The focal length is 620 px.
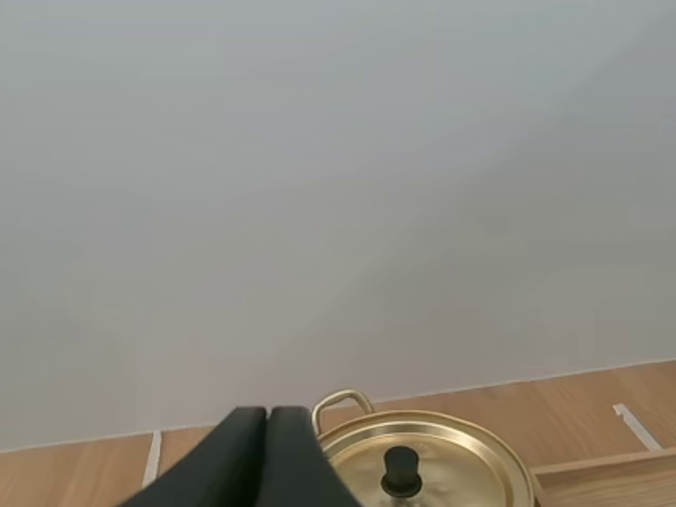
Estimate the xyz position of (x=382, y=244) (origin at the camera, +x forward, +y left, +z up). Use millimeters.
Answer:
(561, -40, 8)

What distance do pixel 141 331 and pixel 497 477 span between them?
1.117ft

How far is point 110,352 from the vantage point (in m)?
0.57

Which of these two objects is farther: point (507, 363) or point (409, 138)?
point (507, 363)

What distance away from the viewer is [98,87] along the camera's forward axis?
483mm

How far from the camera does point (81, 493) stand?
1.773 feet

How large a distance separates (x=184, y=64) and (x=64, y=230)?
6.96 inches

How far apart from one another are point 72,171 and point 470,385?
0.43 m

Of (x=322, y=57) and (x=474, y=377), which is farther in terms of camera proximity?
(x=474, y=377)

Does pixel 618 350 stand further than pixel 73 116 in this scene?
Yes

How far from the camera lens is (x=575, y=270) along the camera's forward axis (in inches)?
23.29

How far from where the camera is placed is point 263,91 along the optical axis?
0.50 meters

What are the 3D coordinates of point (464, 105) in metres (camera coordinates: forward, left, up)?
(0.519, -0.106, 0.123)

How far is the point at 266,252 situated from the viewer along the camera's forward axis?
1.814 ft

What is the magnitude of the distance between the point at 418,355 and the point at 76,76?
1.288ft

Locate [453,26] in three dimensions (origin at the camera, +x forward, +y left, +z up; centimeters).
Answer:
(49.4, -9.1, 18.0)

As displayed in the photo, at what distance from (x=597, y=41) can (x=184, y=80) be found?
336 mm

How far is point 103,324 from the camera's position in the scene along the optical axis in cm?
56.4

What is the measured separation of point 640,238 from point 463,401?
0.23 m

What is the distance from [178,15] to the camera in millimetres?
469

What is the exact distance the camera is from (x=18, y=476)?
571 millimetres
